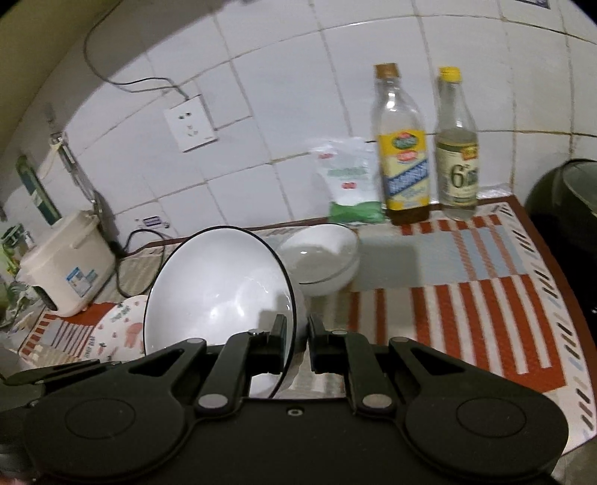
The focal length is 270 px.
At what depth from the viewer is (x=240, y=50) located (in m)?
0.349

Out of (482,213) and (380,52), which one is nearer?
(380,52)

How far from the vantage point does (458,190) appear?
1.228 ft

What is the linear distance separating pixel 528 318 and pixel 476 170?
9.26 inches

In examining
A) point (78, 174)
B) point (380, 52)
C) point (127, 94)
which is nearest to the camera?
point (380, 52)

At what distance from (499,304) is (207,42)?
0.582m

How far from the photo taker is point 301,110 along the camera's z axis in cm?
41.3

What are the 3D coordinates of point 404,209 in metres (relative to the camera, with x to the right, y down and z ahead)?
(0.180, -0.081, 0.425)

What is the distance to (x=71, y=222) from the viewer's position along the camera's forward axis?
53.5 centimetres

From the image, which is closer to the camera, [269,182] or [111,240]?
[269,182]

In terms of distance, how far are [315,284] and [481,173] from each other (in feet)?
1.236

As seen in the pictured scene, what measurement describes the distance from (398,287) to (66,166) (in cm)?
82.7

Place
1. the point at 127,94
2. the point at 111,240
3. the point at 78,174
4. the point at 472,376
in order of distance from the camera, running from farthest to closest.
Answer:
1. the point at 111,240
2. the point at 78,174
3. the point at 127,94
4. the point at 472,376

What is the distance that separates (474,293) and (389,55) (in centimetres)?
36.3

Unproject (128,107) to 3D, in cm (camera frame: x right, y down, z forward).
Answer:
(-34.1, -31.2, 43.5)

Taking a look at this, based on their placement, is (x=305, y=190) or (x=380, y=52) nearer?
(x=380, y=52)

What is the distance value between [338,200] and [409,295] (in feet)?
0.674

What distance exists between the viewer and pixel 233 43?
0.341m

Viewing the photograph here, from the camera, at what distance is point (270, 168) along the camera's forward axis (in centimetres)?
49.8

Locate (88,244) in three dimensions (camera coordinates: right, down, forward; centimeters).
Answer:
(-53.7, -3.7, 58.1)

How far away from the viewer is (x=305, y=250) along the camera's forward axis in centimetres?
42.1

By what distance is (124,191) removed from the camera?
0.593 m

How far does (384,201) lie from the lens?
45.4 centimetres
